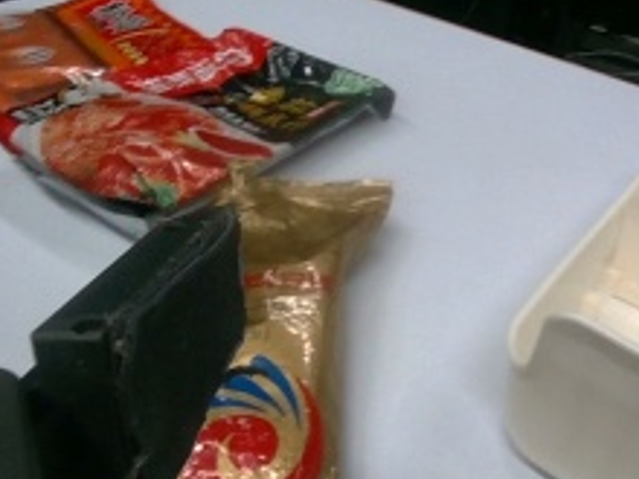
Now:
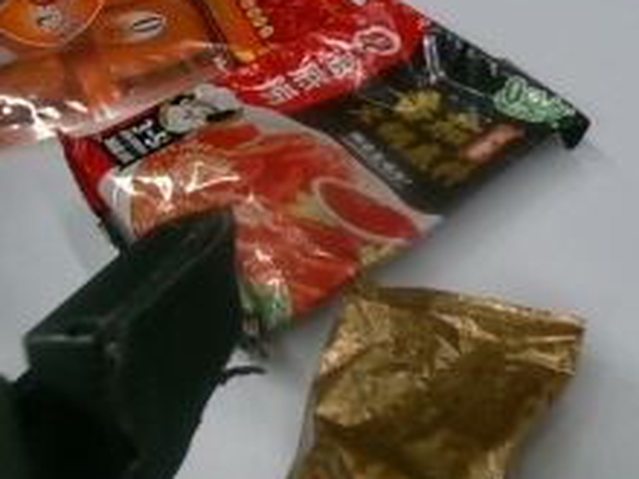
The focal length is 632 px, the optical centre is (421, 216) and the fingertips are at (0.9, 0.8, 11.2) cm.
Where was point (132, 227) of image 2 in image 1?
[43, 159]
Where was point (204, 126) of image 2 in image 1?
[98, 99]
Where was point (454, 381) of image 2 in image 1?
[303, 226]
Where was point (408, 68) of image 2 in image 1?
[258, 75]
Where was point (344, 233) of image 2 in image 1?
[215, 154]
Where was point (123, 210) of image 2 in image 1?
[34, 149]
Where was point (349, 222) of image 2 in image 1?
[219, 148]
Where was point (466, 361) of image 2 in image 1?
[311, 217]
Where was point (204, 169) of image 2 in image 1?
[102, 119]
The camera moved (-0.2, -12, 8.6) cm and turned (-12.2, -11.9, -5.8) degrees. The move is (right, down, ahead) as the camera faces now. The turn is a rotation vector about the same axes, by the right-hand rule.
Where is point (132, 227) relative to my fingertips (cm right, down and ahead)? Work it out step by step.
Match in image 1: (43, 159)
Lens distortion: small
Without the rotation = (43, 159) rotated by (12.2, 11.9, 5.8) degrees = (205, 0)
Shift in y = 0 - 227 = -227 px
Pixels from centre = 0 - 216 = -216 px
Depth = (focal length × move down - pixels from centre × move ahead) / shift = (632 × (-12) - (-216) × 8.6) / (-227) = (-7584 - (-1857.6)) / (-227) = -5726.4 / (-227) = 25.2 cm
Right of the camera = (x - centre x) × depth / focal length = (132 - 421) × 25.2 / 632 = -11.5 cm
Down from the camera = (y - centre y) × depth / focal length = (227 - 216) × 25.2 / 632 = 0.4 cm
From the fingertips = (right, down, depth) - fingertips = (-11.5, 0.4, 25.2) - (0.9, 0.8, 11.2) = (-12.4, -0.4, 14.0) cm
If I closed now, would that point be between the fingertips? no
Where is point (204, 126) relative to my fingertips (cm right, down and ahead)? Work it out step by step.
Match in image 1: (98, 99)
Lens distortion: small
Without the rotation = (98, 99) rotated by (12.2, 11.9, 5.8) degrees = (254, -59)
Shift in y = -59 - 126 = -185 px
Pixels from centre = -59 - 216 = -275 px
Depth = (focal length × move down - pixels from centre × move ahead) / shift = (632 × (-12) - (-275) × 8.6) / (-185) = (-7584 - (-2365)) / (-185) = -5219 / (-185) = 28.2 cm
Right of the camera = (x - centre x) × depth / focal length = (204 - 421) × 28.2 / 632 = -9.7 cm
Down from the camera = (y - centre y) × depth / focal length = (126 - 216) × 28.2 / 632 = -4.0 cm
From the fingertips = (right, down, depth) - fingertips = (-9.7, -4.0, 28.2) - (0.9, 0.8, 11.2) = (-10.6, -4.8, 17.0) cm
If I closed now, would that point be between the fingertips? no
